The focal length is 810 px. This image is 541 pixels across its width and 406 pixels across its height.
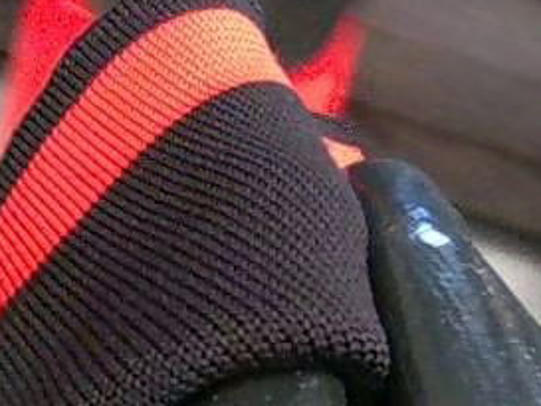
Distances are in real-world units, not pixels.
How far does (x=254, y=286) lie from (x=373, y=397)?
0.52 inches

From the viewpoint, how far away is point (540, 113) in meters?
0.998

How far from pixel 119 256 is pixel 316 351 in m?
0.018

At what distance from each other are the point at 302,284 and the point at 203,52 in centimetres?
2.6

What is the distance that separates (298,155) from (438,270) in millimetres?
16

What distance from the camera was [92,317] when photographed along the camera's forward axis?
0.064m

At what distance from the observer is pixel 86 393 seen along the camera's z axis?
0.061 metres

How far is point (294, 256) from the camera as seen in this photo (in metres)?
0.063

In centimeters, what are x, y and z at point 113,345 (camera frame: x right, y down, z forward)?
(-1.2, 1.1, 6.1)

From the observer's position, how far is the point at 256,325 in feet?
0.190

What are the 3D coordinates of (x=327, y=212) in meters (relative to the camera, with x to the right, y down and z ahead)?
(0.005, 0.001, 0.069)

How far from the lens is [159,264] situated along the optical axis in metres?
0.063

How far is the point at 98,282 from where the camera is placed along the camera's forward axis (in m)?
0.066

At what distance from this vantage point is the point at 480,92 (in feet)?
3.238

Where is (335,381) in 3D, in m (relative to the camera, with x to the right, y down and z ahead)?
(0.005, 0.013, 0.061)

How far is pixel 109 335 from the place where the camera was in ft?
0.203
